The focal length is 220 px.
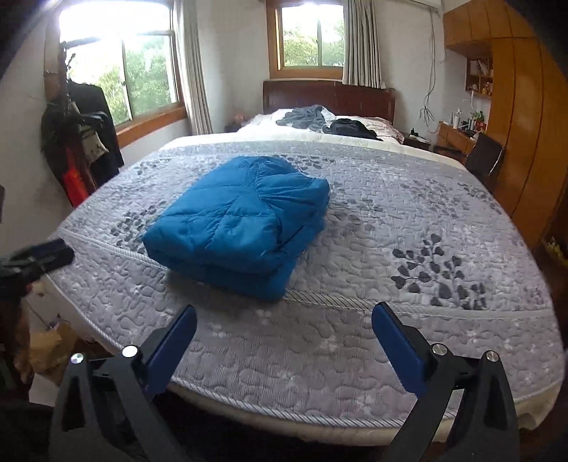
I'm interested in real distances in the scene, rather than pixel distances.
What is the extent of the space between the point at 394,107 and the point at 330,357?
10.523ft

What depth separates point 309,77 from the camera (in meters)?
2.433

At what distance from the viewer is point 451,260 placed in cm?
31.2

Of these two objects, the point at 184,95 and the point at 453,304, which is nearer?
the point at 453,304

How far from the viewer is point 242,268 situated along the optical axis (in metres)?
0.231

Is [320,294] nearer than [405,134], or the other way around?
[320,294]

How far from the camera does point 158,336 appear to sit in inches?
3.10

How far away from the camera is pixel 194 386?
18.7 cm

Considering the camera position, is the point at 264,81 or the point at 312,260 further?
the point at 264,81

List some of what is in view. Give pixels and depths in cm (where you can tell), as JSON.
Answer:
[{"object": "cardboard box", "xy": [49, 345]}, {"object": "bed", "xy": [409, 220], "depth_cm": 39.5}, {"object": "wooden headboard", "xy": [330, 96], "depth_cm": 246.0}]

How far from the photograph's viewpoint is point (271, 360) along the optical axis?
0.215m

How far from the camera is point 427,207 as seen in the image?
0.444 meters

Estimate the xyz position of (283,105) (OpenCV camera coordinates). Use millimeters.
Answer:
(-9, -1978, 2701)

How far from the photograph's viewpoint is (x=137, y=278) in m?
0.290

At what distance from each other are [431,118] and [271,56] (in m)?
2.483

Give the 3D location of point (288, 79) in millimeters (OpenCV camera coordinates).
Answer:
(71, -2293, 2449)

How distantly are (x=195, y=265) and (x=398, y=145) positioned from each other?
3.171 ft

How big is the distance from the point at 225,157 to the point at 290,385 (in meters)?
0.724
